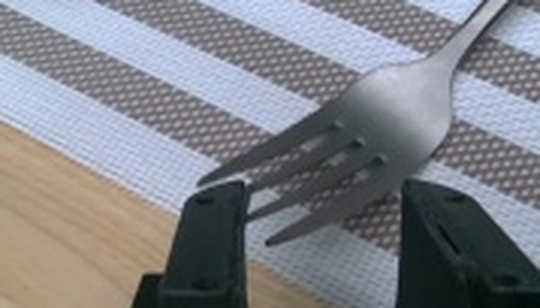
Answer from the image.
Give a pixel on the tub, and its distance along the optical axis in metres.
I'd need a view that shows the tub, and this one doesn't.
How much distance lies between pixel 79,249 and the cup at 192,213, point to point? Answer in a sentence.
I can't find the cup in this picture.
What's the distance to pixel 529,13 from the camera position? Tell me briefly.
Estimated at 0.150 m.
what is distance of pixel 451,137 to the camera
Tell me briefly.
About 0.138 m.
